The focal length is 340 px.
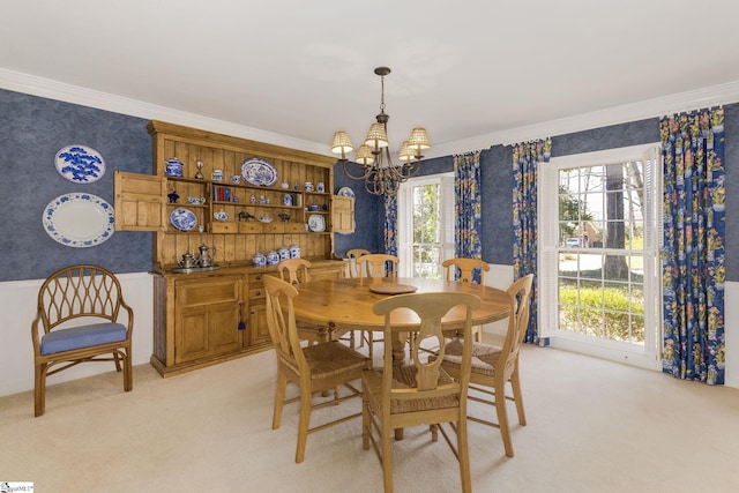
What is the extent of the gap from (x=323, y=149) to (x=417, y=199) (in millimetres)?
1659

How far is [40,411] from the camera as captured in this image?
251 centimetres

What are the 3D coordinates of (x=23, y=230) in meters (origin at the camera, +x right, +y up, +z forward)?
(-2.90, 0.14, 2.89)

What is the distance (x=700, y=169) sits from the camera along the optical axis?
3072 millimetres

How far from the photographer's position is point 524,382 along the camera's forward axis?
3.08 metres

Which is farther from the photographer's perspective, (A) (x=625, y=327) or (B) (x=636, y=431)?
(A) (x=625, y=327)

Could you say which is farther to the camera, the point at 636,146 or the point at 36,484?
the point at 636,146

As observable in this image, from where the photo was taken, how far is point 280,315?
2129 millimetres

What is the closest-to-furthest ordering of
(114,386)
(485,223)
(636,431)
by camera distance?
(636,431) → (114,386) → (485,223)

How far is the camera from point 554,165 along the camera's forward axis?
4.01 meters

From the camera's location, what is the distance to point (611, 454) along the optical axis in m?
2.08

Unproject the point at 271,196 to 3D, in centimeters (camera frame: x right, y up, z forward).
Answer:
(-127, 65, 449)

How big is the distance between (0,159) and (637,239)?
19.3 ft

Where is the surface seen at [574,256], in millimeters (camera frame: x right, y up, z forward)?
(2398, -122, 4035)

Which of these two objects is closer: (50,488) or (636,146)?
(50,488)

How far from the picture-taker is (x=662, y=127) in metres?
3.28

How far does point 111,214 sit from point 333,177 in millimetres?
2708

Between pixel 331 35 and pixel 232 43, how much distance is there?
0.68 meters

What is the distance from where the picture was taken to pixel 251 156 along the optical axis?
429 centimetres

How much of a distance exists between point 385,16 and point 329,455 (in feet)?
8.70

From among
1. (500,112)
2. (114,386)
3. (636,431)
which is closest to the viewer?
(636,431)

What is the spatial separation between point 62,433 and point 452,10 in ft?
12.0

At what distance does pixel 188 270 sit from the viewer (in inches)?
135
